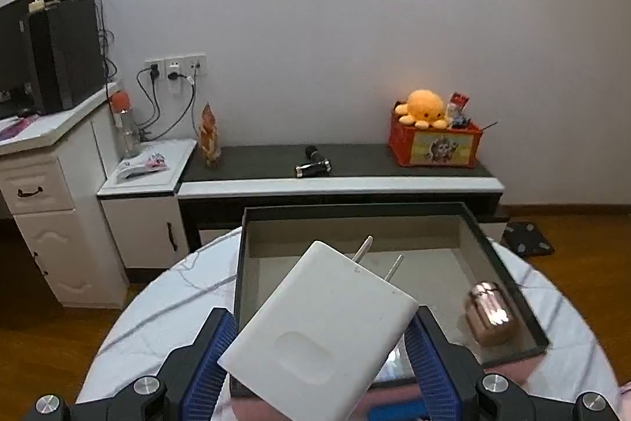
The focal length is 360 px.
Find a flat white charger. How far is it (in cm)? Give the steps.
Location: (320, 345)
Endpoints: (267, 298), (376, 376)
Span in the image = √((376 - 267)² + (376 - 298)²) = 134 px
True span ≈ 3.7 cm
Depth = focal length × true span / span in the image = 360 × 3.7 / 134 = 9.9 cm
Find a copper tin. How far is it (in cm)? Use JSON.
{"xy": [488, 313], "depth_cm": 31.4}
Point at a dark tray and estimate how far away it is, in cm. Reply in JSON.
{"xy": [441, 280], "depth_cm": 40.2}
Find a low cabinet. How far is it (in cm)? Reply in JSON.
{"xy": [343, 179], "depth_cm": 120.8}
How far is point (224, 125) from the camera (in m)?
1.363
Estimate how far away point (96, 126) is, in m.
1.045
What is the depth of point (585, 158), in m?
1.598
